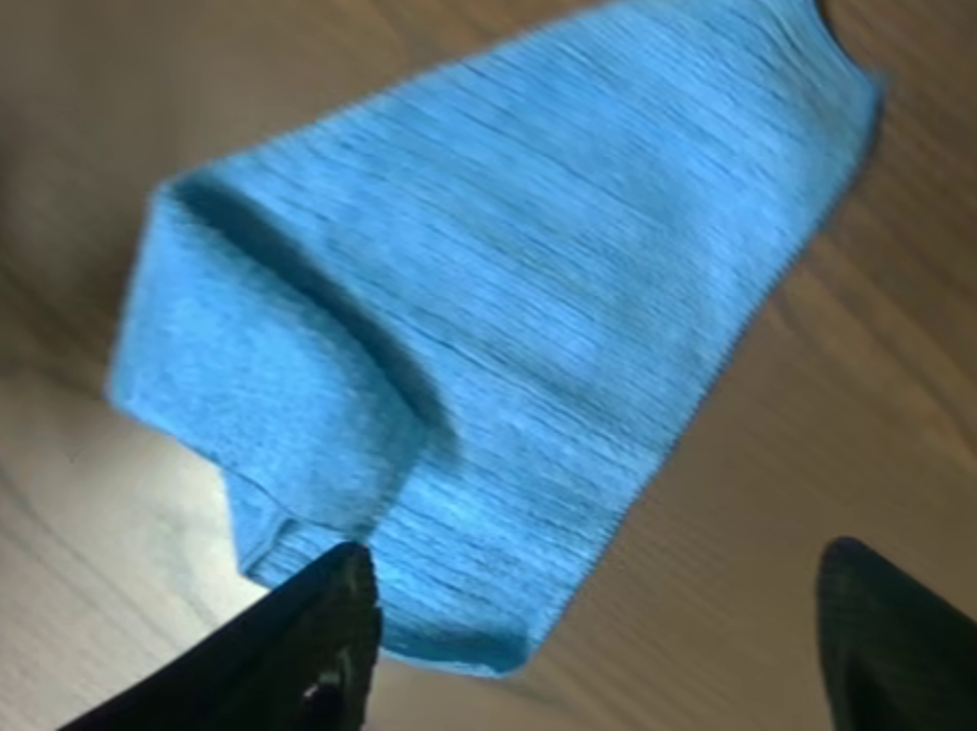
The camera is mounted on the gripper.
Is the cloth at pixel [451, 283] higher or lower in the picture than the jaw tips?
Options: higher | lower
higher

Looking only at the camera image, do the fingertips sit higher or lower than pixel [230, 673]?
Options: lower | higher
higher

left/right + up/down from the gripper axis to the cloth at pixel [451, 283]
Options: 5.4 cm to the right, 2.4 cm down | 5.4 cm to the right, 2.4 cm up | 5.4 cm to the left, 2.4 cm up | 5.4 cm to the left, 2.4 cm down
5.4 cm to the left, 2.4 cm down

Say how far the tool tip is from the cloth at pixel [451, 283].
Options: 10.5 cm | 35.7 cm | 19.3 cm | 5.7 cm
19.3 cm

